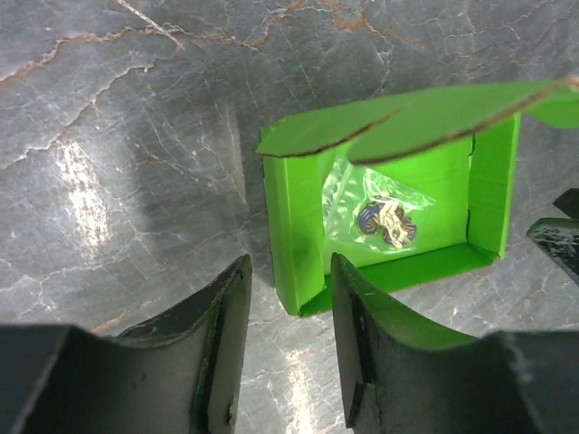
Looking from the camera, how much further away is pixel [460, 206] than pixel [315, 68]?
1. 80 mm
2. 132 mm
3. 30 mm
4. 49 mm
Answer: 4. 49 mm
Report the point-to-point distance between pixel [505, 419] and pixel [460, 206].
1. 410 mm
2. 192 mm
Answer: 2. 192 mm
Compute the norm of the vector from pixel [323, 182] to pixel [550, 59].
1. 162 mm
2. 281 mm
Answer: 1. 162 mm
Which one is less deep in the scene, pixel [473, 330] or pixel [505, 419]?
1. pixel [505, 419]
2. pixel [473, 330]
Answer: 1. pixel [505, 419]
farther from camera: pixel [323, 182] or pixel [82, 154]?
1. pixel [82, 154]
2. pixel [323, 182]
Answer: 2. pixel [323, 182]
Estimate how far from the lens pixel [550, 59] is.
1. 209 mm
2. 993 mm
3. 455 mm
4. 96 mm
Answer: 1. 209 mm
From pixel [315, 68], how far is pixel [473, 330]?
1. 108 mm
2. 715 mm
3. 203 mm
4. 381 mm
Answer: 3. 203 mm
